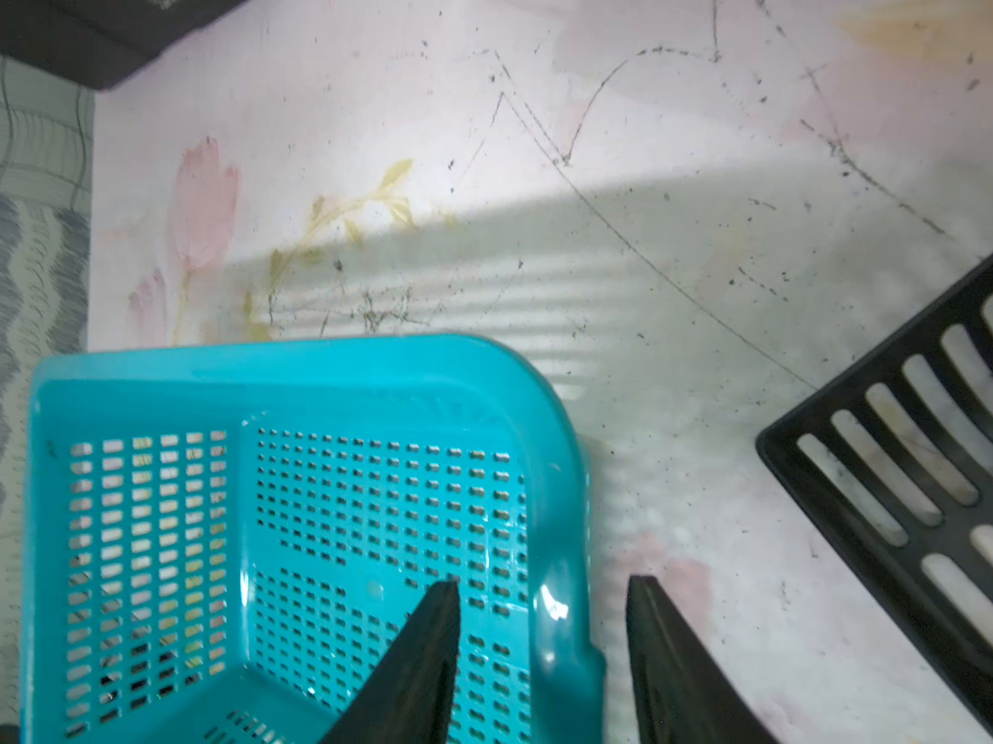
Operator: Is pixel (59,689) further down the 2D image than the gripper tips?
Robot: yes
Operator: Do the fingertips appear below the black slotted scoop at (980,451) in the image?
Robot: yes
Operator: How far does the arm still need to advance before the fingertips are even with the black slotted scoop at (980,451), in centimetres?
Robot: about 4.3 cm
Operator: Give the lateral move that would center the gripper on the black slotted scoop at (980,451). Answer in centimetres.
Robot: right 13.6 cm
